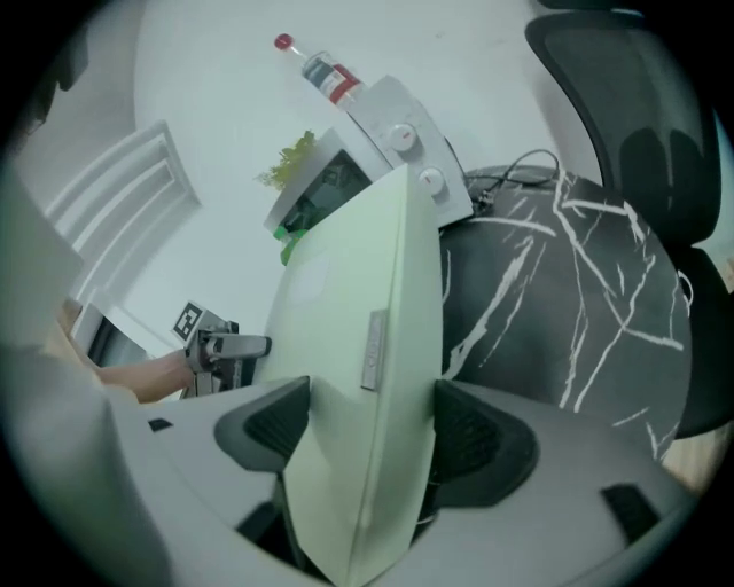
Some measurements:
Q1. What is the depth value of the white appliance located at (x=396, y=143) (meters)? Digits only.
A1. 0.193

Q2. How far apart, point to point, are the spot at (x=332, y=388) and the white appliance located at (x=396, y=143) (meters)? Digits only.
A2. 0.284

Q3. Looking at this photo, is the spot at (x=497, y=166) or the spot at (x=265, y=385) farther from where the picture was taken?
A3. spot at (x=497, y=166)

Q4. Does the spot at (x=332, y=388) fall at a range of less than 0.049 m from the camera?
A4. Nope.

